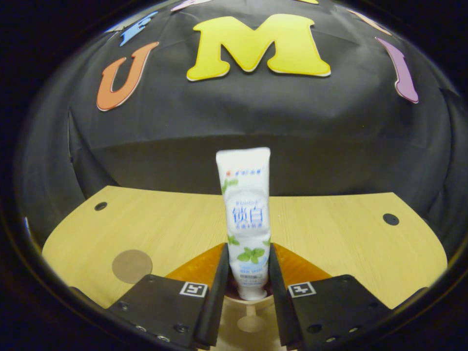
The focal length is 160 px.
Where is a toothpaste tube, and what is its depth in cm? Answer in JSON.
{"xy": [246, 220], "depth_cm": 11.0}
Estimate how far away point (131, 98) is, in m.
0.309
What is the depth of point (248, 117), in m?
0.336
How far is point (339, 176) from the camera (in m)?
0.392
